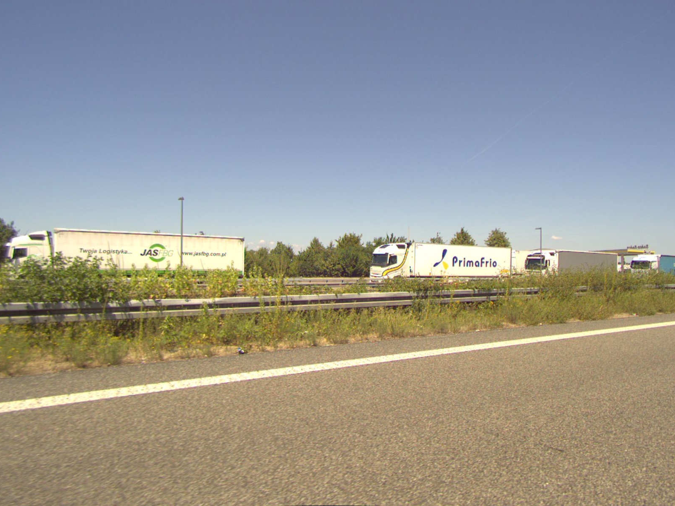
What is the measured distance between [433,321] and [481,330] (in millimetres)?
1014

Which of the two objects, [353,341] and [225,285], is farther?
[225,285]

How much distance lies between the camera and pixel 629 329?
9.33 meters

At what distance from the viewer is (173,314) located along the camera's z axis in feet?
23.0

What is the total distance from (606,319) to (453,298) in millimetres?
4217

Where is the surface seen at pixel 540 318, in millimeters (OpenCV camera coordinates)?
(4972, 1542, 10251)

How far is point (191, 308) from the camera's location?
7.16 m

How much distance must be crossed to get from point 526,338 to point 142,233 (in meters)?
30.4

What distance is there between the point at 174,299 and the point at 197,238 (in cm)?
2827

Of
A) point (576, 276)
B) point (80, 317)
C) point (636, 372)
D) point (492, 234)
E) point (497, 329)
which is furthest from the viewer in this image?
point (492, 234)

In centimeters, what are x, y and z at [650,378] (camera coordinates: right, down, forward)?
(400, 155, 535)

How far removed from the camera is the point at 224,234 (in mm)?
35049

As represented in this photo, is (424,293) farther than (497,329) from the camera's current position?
Yes

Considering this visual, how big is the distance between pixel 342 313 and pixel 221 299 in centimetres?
233

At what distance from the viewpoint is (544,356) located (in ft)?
21.0

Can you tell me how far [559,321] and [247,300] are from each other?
24.3ft

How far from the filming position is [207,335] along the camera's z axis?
22.2 ft

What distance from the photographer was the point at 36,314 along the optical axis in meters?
6.09

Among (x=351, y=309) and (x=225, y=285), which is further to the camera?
(x=351, y=309)

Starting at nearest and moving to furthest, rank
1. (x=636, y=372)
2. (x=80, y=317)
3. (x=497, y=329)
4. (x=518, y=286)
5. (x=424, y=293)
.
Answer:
1. (x=636, y=372)
2. (x=80, y=317)
3. (x=497, y=329)
4. (x=424, y=293)
5. (x=518, y=286)

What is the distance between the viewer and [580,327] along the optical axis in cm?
924

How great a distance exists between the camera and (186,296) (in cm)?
723

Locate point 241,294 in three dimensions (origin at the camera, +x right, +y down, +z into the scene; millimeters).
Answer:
(-1771, 747, 7637)
